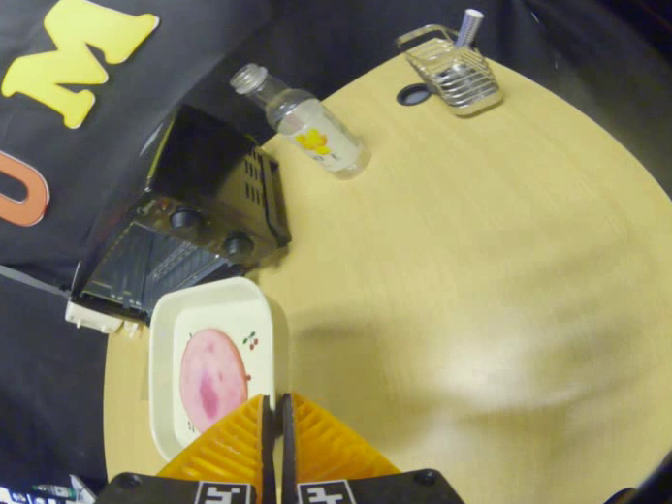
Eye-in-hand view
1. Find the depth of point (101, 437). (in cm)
Close to 73.8cm.
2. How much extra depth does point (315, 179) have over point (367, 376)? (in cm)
By about 17.3cm.
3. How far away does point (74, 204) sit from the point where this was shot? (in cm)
The camera is 57.2cm from point (74, 204).
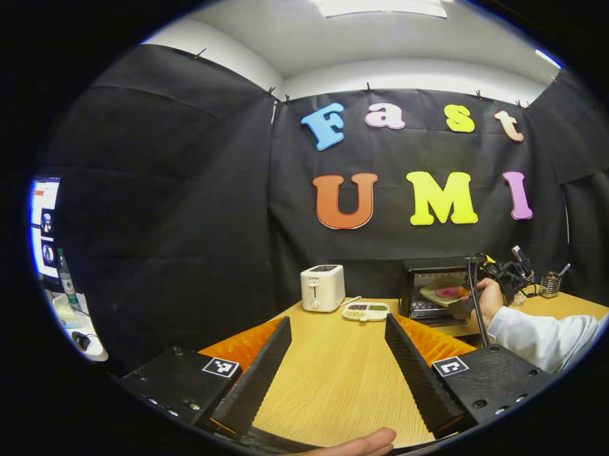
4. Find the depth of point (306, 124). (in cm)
Close to 101.0cm.
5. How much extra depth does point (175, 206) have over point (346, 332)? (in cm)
By about 16.6cm.
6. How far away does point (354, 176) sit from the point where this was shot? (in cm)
The camera is 89.4cm from point (354, 176).
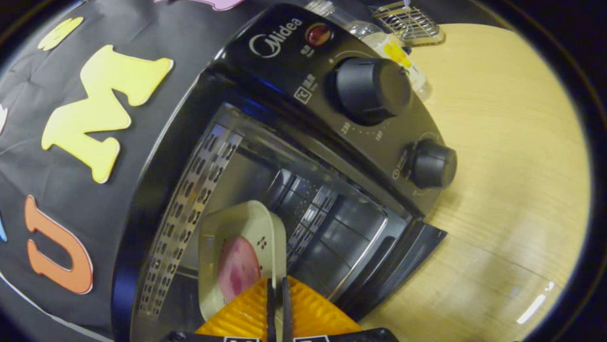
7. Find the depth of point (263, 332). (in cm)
Close to 6.2cm.
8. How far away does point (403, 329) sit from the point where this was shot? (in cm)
The camera is 11.2cm from point (403, 329).
